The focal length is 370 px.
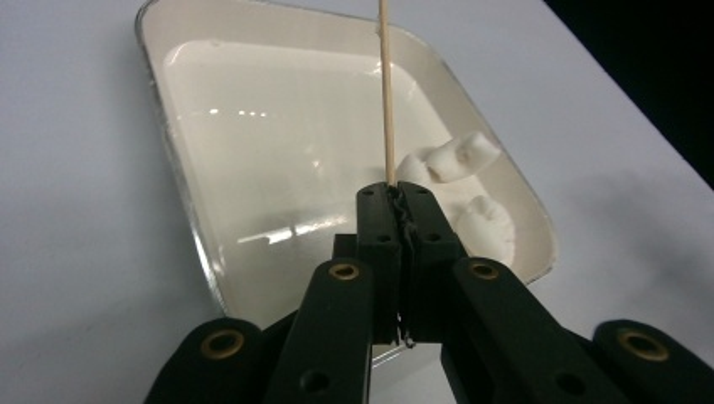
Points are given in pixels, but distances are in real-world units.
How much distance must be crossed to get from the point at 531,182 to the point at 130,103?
0.672 ft

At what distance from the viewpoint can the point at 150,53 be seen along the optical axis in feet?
0.418

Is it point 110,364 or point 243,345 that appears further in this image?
point 110,364

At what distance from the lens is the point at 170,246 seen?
108 mm

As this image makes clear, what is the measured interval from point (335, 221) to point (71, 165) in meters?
0.084

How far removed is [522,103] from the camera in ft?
0.881

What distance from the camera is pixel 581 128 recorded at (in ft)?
0.969

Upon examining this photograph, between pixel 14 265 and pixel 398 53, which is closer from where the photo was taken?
pixel 14 265

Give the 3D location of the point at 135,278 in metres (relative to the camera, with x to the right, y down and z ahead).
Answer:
(-0.061, 0.021, 0.099)

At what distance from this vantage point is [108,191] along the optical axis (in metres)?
0.108

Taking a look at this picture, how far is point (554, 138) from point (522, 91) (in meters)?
0.045

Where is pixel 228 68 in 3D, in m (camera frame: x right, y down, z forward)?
(-0.054, -0.057, 0.153)

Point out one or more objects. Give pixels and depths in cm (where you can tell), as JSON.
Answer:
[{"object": "skewer", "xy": [386, 93]}, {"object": "marshmallows", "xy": [455, 159], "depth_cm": 16.3}]

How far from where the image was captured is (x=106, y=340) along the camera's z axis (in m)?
0.089

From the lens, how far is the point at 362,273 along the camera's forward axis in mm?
70

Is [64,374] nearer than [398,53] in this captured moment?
Yes

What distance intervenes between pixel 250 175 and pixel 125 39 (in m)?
0.074

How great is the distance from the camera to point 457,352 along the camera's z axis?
0.228ft
